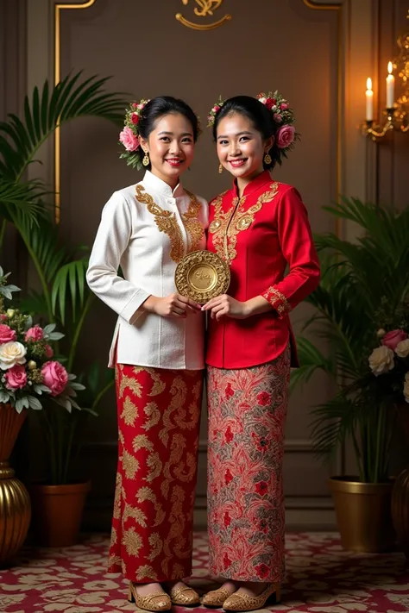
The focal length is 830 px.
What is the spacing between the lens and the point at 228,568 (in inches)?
109

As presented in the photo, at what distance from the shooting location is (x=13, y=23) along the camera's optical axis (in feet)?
13.6

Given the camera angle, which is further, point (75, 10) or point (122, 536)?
point (75, 10)

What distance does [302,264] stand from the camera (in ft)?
9.09

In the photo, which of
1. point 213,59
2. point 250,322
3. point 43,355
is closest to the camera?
point 250,322

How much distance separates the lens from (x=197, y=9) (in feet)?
13.7

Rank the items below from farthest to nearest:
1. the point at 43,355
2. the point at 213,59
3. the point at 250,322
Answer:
1. the point at 213,59
2. the point at 43,355
3. the point at 250,322

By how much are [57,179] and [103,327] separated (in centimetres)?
77

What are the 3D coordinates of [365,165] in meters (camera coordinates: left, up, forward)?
(-0.81, 0.71, 4.17)

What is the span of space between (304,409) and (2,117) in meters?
2.11

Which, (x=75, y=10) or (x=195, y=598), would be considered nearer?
(x=195, y=598)

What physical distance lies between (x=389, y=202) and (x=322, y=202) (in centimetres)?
34

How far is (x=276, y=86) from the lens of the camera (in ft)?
13.7

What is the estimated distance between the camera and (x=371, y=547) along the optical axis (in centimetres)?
372

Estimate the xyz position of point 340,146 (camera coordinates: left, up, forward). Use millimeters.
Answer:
(-685, 804, 4184)

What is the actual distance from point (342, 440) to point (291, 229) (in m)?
1.57

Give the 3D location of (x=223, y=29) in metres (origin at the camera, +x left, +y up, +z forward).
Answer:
(-0.10, 1.39, 4.18)

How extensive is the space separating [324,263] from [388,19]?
1308 mm

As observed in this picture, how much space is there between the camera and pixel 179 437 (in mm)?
2840

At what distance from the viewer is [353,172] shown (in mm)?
4180

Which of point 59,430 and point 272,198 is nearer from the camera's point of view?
point 272,198

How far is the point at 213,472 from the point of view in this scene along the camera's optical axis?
283cm

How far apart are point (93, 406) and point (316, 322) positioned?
3.92 feet
